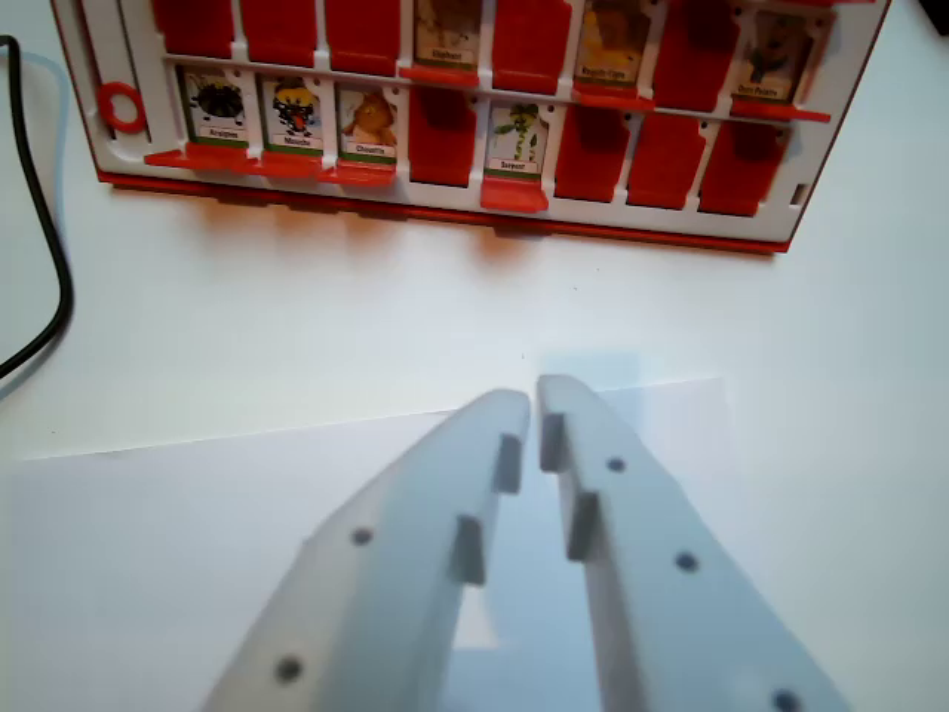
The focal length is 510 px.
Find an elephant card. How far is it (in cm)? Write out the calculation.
Position in the image: (450, 30)
Edges: (415, 37), (479, 37)
Apparent size = 479 - 415 = 64 px
Actual size ≈ 2.4 cm
Depth = focal length × actual size / apparent size = 510 × 2.4 / 64 = 19.1 cm
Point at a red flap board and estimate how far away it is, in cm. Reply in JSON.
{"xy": [445, 212], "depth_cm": 23.4}
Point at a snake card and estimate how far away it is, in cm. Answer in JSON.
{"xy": [516, 140], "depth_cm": 21.9}
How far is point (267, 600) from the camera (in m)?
0.196
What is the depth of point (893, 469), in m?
0.223
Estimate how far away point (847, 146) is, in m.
0.263
